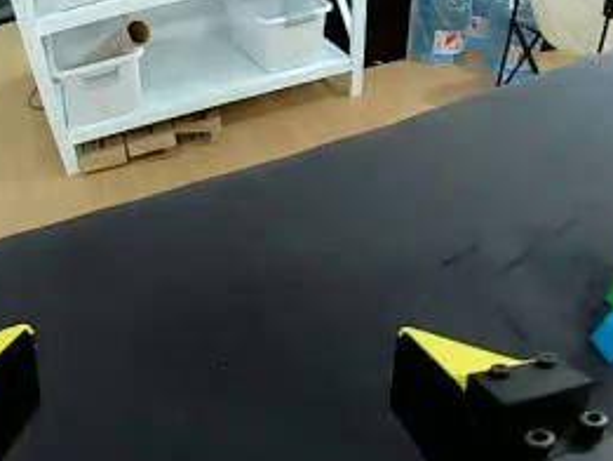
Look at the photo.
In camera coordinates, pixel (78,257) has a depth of 0.39 metres.
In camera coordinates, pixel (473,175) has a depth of 0.48 metres.
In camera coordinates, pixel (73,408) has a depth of 0.30 metres.
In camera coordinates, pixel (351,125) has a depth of 1.75 metres.
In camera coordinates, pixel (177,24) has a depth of 1.77 metres.
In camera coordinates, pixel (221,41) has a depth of 1.81 metres.
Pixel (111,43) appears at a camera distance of 1.37 metres.
